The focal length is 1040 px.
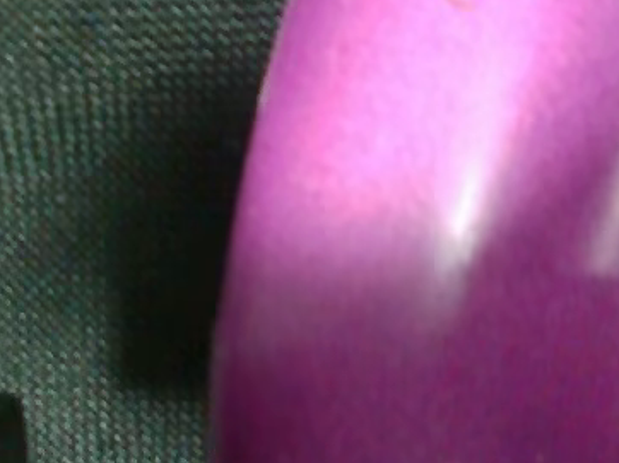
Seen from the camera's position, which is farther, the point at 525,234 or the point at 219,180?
the point at 219,180

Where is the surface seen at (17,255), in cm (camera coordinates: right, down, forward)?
(-4.0, 0.3, 14.4)

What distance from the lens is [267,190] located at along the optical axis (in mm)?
98

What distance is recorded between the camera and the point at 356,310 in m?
0.093

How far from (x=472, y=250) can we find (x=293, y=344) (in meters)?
0.020

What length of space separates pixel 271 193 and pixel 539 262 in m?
0.026

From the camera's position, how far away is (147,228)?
0.458ft

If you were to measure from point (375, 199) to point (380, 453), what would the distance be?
24 millimetres

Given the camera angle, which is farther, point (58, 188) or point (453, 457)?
point (58, 188)

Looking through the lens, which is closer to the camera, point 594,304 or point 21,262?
point 594,304

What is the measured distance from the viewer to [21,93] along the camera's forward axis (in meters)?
0.135

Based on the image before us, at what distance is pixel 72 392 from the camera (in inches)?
5.92

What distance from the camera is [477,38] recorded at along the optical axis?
0.275ft

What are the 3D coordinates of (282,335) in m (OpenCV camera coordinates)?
(-0.002, 0.010, 0.098)

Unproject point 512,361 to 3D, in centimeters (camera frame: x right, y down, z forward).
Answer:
(1.8, 1.1, 9.1)

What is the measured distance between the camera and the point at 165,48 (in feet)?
0.430

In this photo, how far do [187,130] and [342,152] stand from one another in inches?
1.90

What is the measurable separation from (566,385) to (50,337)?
81 millimetres

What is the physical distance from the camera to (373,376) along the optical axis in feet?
0.308

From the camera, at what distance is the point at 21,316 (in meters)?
0.147
